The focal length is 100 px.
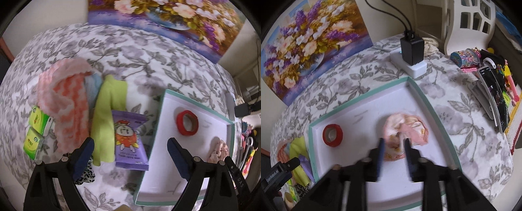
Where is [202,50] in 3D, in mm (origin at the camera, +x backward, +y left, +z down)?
(-277, -301, -254)

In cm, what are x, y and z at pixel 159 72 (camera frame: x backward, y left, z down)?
(-23.1, -7.3, -9.8)

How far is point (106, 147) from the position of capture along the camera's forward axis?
14.3 centimetres

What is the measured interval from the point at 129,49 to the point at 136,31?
0.452 feet

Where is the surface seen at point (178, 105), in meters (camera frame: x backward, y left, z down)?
(-0.210, -0.111, -0.015)

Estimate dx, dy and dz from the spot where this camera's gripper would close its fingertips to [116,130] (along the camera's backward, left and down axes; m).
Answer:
(-0.030, 0.022, -0.004)

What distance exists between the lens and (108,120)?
15.0 cm

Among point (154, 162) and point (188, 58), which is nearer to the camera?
point (154, 162)

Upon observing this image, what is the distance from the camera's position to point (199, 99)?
0.746 ft

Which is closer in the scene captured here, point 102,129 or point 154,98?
point 102,129

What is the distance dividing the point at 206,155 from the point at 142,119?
0.212 metres

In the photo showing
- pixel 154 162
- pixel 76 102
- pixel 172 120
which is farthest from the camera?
pixel 172 120

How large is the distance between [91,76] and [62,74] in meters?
0.049

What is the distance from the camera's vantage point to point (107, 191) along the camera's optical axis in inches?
5.84

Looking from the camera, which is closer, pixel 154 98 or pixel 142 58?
pixel 154 98

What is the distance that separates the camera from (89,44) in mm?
240

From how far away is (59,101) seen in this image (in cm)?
10.4

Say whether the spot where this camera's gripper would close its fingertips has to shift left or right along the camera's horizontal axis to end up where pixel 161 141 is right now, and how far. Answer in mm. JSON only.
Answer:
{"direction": "right", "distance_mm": 63}

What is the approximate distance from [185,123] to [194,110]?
0.152ft

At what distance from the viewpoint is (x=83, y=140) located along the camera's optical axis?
0.130m

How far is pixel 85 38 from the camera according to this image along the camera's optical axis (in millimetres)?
248

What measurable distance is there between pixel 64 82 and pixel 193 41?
1.433ft

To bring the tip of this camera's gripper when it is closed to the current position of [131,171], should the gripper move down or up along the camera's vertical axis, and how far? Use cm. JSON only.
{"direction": "down", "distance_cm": 7.9}

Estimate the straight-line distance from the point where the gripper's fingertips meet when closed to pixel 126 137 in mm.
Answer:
19

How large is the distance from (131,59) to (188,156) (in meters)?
0.243

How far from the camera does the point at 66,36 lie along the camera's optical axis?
25.0 cm

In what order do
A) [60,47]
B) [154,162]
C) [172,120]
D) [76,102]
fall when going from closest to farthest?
[76,102] < [154,162] < [172,120] < [60,47]
